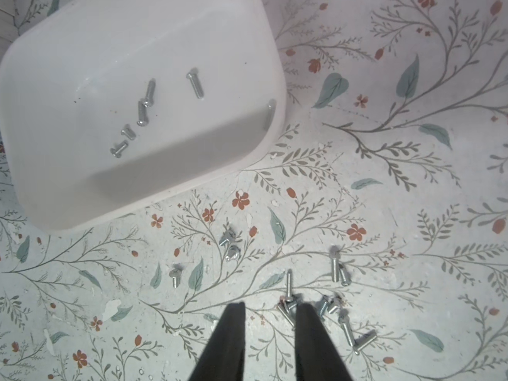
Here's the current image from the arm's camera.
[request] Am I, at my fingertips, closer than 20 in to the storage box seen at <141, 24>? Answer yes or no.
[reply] yes
